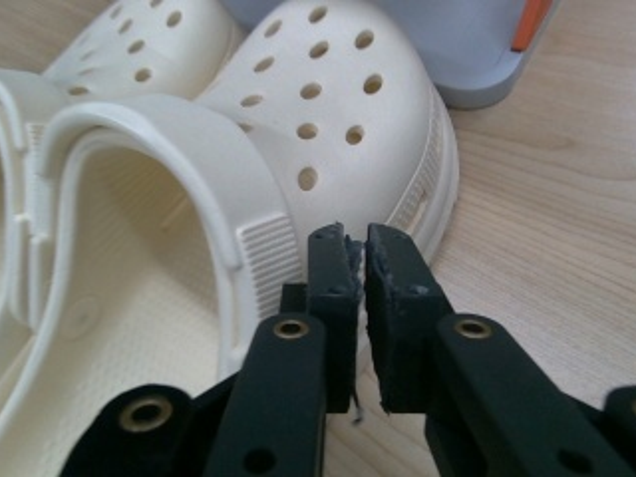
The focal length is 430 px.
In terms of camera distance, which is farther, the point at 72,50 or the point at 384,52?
the point at 72,50

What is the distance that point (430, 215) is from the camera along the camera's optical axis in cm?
16.6

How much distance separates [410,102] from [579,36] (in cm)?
13.2

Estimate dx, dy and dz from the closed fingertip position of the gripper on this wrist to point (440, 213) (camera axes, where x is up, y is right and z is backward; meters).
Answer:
(0.016, 0.039, -0.059)

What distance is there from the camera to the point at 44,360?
14.1cm

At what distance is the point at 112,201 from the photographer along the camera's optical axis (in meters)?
0.14

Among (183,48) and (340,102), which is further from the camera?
(183,48)

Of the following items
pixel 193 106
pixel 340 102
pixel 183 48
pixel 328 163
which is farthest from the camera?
pixel 183 48

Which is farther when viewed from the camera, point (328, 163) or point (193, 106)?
point (328, 163)

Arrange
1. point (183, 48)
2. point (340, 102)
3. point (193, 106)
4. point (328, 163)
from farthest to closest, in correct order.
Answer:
point (183, 48), point (340, 102), point (328, 163), point (193, 106)

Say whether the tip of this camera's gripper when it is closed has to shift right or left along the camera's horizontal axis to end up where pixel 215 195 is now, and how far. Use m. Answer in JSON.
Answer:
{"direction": "left", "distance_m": 0.032}

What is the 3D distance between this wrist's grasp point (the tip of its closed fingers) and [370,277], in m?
0.02

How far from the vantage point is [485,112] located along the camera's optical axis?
0.21m

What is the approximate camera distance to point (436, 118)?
0.17 metres

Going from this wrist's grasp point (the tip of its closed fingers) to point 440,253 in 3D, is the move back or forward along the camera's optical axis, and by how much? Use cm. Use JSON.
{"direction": "forward", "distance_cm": 6.9}

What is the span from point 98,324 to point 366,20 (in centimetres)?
15.0

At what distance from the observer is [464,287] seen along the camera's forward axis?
172mm

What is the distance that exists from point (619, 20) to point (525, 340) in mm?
176

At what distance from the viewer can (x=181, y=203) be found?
167mm

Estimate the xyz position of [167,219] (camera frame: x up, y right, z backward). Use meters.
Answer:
(0.007, -0.057, -0.165)

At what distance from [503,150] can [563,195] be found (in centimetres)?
3.3

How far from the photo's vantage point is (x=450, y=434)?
2.69 inches

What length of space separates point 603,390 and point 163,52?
21.6 cm

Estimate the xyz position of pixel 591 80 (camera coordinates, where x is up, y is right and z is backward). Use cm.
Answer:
(7.5, 13.0, -20.3)

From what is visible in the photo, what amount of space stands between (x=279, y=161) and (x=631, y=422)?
91 millimetres

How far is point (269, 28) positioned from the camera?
174mm

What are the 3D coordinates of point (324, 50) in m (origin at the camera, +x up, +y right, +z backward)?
(0.072, 0.003, -0.166)
